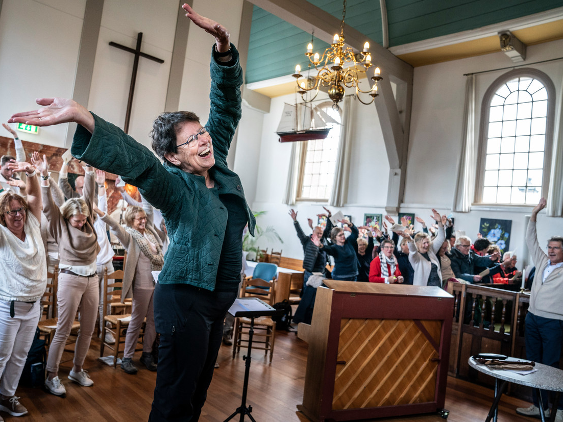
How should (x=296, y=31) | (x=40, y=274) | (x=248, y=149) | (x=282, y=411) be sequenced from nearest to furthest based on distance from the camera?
(x=40, y=274) → (x=282, y=411) → (x=296, y=31) → (x=248, y=149)

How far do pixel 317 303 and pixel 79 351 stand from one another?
197 centimetres

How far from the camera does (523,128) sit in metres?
8.64

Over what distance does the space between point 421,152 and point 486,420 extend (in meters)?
7.69

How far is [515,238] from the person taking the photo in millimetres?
8308

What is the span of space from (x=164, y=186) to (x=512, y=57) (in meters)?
9.20

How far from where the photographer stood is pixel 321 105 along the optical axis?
12.3m

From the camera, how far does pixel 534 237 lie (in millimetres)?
4337

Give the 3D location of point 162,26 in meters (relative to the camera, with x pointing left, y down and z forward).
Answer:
(2.03, -3.14, 7.44)

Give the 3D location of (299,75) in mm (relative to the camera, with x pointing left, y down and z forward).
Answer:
(-227, -1689, 5480)

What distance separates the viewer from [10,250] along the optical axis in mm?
2668

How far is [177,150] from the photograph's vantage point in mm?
1294

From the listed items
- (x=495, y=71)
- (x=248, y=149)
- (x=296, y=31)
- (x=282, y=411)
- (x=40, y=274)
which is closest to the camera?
(x=40, y=274)

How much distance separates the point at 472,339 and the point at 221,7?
6631 millimetres

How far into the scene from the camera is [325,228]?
7.34 metres

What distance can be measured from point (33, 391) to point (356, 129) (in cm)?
963

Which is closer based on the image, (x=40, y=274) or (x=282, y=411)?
(x=40, y=274)

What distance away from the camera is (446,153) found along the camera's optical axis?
9.53 meters

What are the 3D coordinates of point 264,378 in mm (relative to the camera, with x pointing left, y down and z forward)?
(162, 1598, 4185)

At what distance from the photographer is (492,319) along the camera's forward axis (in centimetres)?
478

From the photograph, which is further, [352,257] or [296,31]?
[296,31]

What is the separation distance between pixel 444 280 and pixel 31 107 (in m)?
6.35
